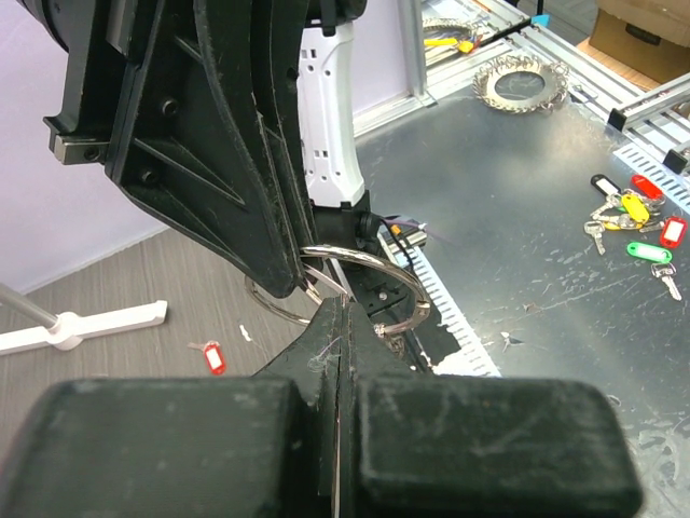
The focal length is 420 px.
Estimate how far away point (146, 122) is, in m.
0.149
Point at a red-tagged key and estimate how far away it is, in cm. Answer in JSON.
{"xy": [640, 182], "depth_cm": 60.4}
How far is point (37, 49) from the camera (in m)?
0.560
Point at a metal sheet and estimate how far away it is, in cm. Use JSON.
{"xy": [497, 182], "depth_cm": 66.7}
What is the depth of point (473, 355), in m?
0.529
